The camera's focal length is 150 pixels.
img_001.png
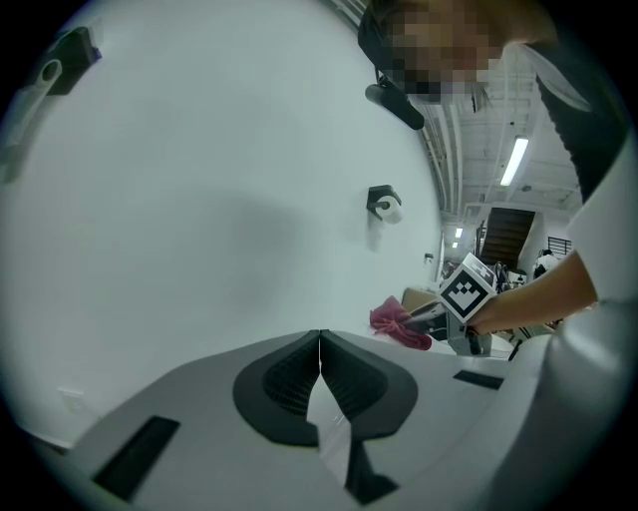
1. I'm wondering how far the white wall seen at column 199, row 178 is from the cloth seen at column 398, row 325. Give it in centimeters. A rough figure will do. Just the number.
47
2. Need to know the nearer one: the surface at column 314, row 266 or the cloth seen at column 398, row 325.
cloth seen at column 398, row 325
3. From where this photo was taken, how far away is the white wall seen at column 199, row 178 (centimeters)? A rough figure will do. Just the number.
22
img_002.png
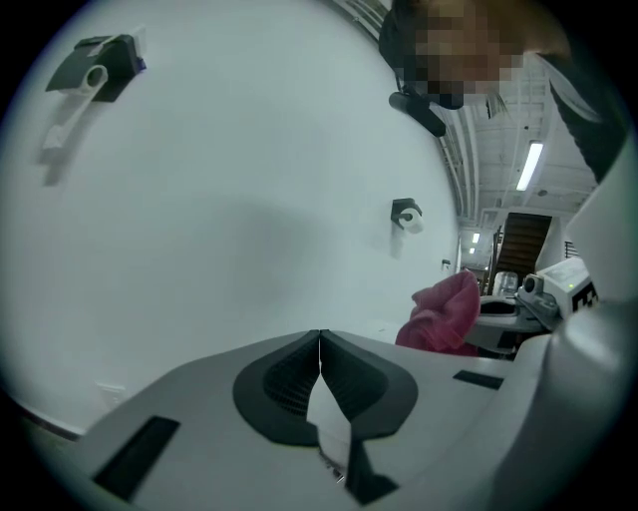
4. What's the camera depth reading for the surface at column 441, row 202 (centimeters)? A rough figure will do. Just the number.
147
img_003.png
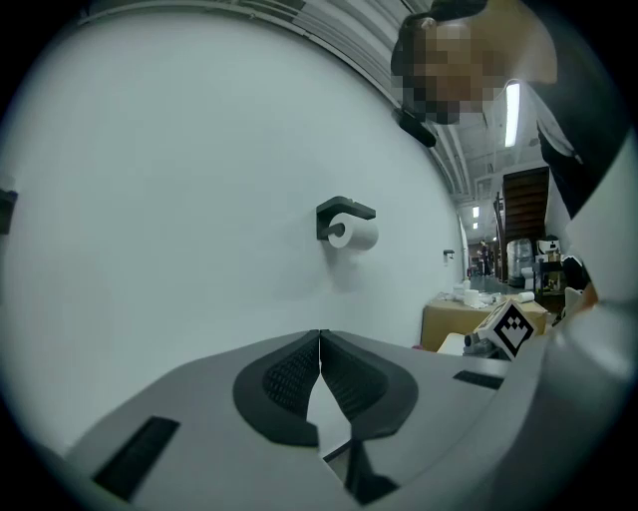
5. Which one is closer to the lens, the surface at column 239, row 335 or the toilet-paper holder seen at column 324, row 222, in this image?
surface at column 239, row 335
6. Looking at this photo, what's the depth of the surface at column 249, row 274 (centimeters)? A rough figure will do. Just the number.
32
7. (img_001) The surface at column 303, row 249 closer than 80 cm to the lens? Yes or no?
yes
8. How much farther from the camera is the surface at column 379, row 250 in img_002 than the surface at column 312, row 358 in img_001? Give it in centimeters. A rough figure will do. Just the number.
52
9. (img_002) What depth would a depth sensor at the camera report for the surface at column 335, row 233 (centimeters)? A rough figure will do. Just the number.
44
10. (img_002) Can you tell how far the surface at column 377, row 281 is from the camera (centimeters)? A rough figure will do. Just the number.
63
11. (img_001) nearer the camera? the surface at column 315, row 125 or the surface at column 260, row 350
surface at column 260, row 350
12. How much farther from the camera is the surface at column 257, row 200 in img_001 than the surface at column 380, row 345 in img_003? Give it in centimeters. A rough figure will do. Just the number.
22
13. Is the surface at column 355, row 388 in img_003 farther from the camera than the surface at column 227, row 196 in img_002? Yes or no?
no
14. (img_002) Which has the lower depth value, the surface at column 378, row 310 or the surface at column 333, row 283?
surface at column 333, row 283
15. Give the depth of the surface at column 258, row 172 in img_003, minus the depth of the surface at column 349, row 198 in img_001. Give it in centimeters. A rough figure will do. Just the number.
-18
